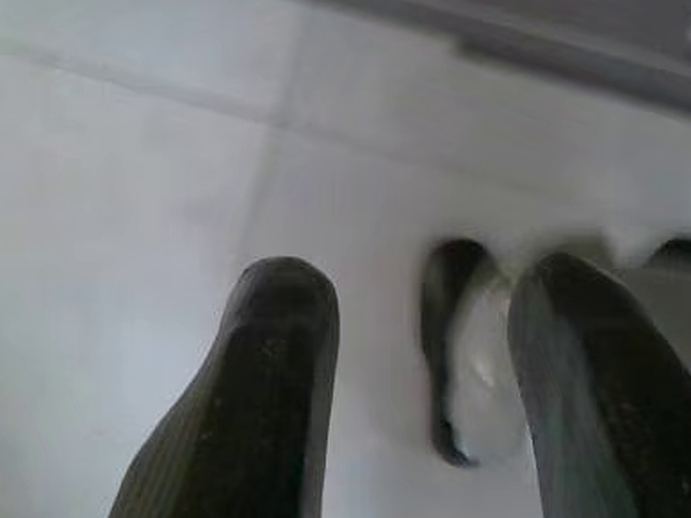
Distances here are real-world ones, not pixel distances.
Q: Could you work out the distance between pixel 168,95 and pixel 157,111? Use a full sentence.
A: The straight-line distance between pixel 168,95 and pixel 157,111 is 1.6 cm.
Q: Where along the depth axis is pixel 529,171, counting from the camera? Use a full sentence.
A: The depth at pixel 529,171 is 61.5 cm.
Q: Work out how far pixel 168,95 is from the camera's viewpoint. Use a full sentence.
A: The distance between the lens and pixel 168,95 is 60.6 cm.
Q: In this image, is pixel 56,326 over 37 cm away from the camera? (yes/no)
A: Yes.
